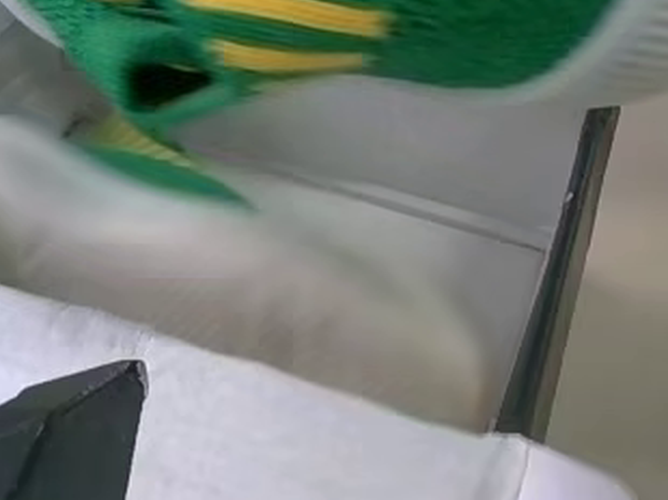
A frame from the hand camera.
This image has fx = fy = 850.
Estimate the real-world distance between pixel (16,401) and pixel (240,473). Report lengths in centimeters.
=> Straight line: 5.4 cm.
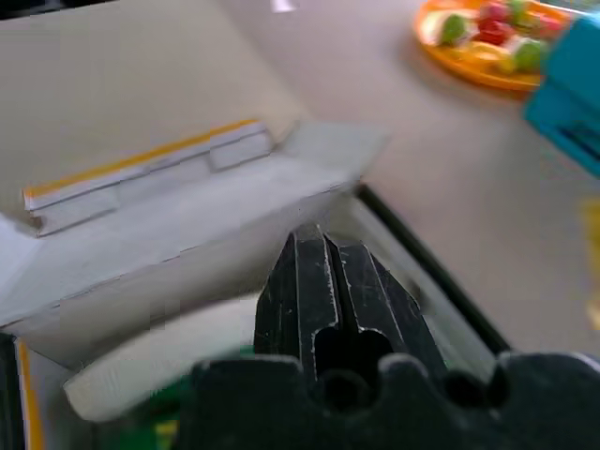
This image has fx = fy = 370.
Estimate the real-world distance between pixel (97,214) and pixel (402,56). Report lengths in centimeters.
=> Straight line: 33.8 cm.
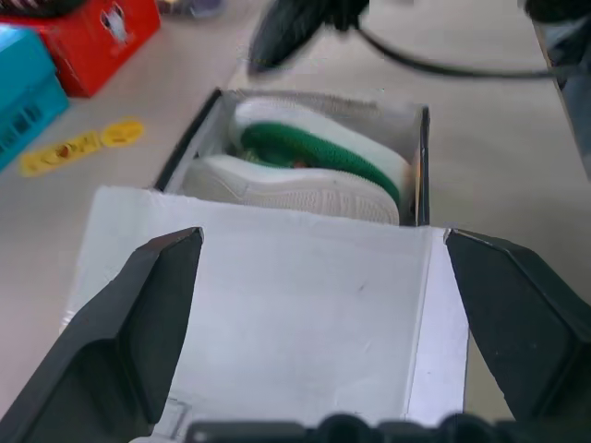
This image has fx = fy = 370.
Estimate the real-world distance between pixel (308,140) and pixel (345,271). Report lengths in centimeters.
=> Straight line: 11.3 cm.
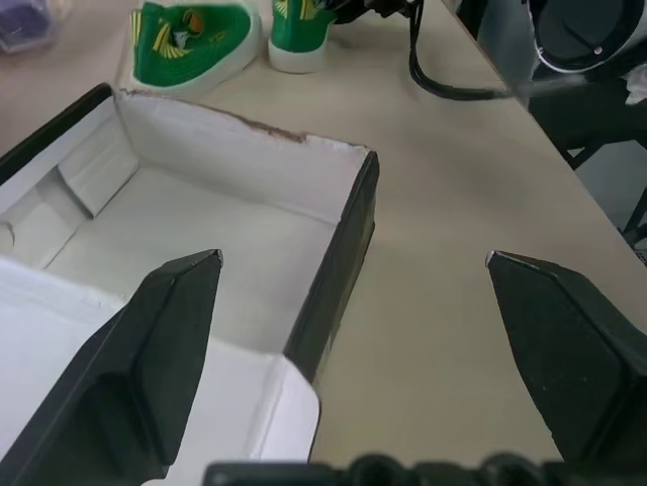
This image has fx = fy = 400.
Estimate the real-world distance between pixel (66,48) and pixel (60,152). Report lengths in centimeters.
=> Straight line: 22.8 cm.
